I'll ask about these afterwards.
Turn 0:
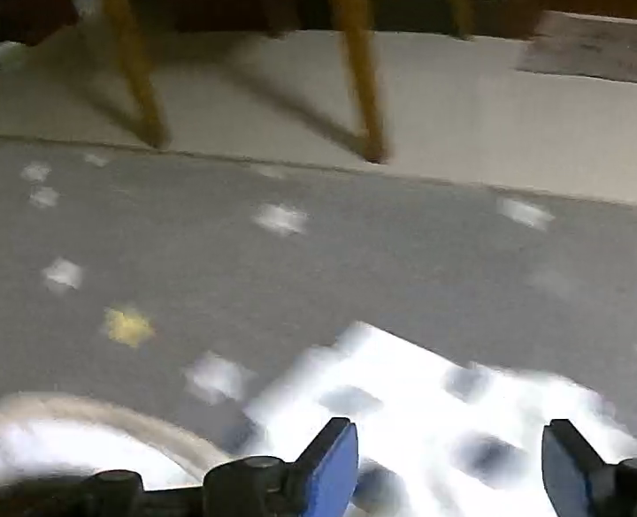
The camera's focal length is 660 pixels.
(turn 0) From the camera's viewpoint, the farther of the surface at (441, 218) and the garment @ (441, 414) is the surface at (441, 218).
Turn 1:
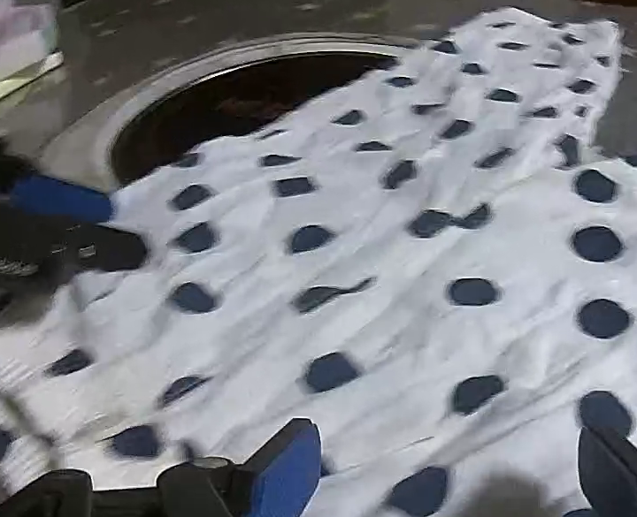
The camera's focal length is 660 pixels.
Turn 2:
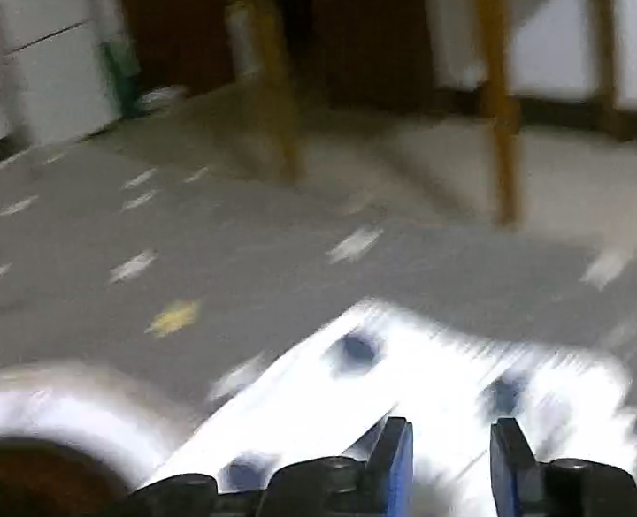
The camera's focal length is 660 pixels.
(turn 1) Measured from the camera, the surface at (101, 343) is 24.9 centimeters away.
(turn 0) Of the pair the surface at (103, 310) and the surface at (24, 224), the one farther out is the surface at (24, 224).
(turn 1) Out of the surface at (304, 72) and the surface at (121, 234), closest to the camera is the surface at (121, 234).
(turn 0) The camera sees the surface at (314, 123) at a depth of 183.2 centimeters.
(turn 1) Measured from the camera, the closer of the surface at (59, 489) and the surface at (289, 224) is the surface at (59, 489).
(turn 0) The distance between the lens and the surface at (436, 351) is 28.3 centimeters.
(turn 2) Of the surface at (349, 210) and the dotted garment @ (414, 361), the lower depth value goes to the dotted garment @ (414, 361).
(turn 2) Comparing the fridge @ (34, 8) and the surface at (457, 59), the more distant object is the fridge @ (34, 8).
